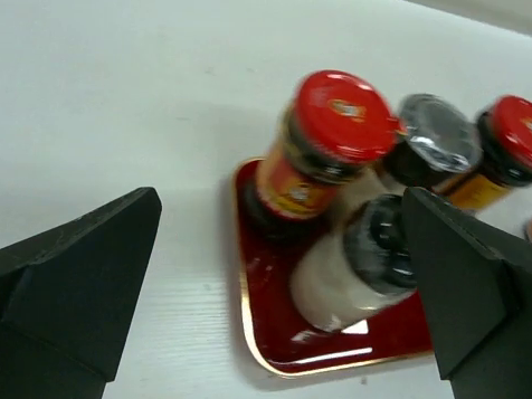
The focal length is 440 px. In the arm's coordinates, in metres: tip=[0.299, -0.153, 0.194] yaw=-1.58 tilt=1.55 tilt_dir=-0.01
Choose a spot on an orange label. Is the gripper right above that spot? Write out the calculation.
Orange label: pixel (290, 193)
Spot straight below the gripper: (176, 337)
Gap right in the image ≈ 0.048 m
Gap up in the image ≈ 0.076 m
Image right, in the arm's axes = (cos(yaw), sin(yaw)) = (cos(-1.58), sin(-1.58)) = (-0.009, -1.000)
Image up, in the arm's axes = (-sin(yaw), cos(yaw)) = (1.000, -0.009)
Move = gap right × image right + gap up × image up = 0.048 × (-0.009, -1.000) + 0.076 × (1.000, -0.009) = (0.076, -0.049) m
Target = tip + move = (0.299, -0.153) + (0.076, -0.049) = (0.375, -0.202) m
Length of the move = √(0.076² + (-0.049)²) = 0.090 m
Lined up (within 0.02 m)? 0.090 ≥ 0.02, so no
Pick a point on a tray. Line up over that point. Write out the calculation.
Tray: pixel (284, 343)
Spot straight below the gripper: (176, 337)
Gap right in the image ≈ 0.074 m
Gap up in the image ≈ 0.003 m
Image right, in the arm's axes = (cos(yaw), sin(yaw)) = (cos(-1.58), sin(-1.58)) = (-0.009, -1.000)
Image up, in the arm's axes = (-sin(yaw), cos(yaw)) = (1.000, -0.009)
Move = gap right × image right + gap up × image up = 0.074 × (-0.009, -1.000) + 0.003 × (1.000, -0.009) = (0.002, -0.074) m
Target = tip + move = (0.299, -0.153) + (0.002, -0.074) = (0.301, -0.227) m
Length of the move = √(0.002² + (-0.074)²) = 0.074 m
Lined up before the move (within 0.02 m)? 0.074 ≥ 0.02, so no
